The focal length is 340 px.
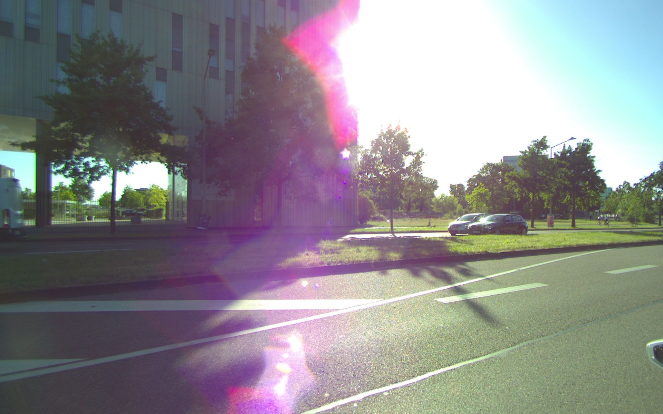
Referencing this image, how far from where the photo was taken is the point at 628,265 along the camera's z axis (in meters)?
9.15

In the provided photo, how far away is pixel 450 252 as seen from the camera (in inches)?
391

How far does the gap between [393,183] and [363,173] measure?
3591 mm

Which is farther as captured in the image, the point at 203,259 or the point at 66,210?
the point at 66,210

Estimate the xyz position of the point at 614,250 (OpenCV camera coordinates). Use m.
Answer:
(10.28, 1.44, 12.48)

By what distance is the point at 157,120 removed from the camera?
20314mm

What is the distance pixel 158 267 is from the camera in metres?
6.45

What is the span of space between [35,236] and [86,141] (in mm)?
8493

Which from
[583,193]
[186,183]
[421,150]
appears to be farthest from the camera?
[583,193]

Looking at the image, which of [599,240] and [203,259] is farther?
[599,240]

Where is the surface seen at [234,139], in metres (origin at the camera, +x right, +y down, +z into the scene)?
(-5.97, -4.01, 20.36)

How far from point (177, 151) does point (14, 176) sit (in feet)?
28.3

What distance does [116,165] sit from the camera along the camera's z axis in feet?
59.5

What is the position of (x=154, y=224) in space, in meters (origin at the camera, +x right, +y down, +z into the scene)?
(-13.60, 1.08, 25.72)

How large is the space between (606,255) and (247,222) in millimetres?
24597

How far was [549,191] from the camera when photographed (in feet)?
131

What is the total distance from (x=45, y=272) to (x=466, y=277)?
25.8ft

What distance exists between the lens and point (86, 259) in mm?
7214

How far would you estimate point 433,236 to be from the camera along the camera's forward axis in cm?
1435

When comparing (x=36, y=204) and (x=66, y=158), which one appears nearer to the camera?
(x=36, y=204)

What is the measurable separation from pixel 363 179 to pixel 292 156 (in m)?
6.03

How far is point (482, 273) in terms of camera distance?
25.1ft

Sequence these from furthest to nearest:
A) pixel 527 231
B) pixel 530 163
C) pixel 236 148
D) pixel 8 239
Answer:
pixel 530 163, pixel 236 148, pixel 527 231, pixel 8 239
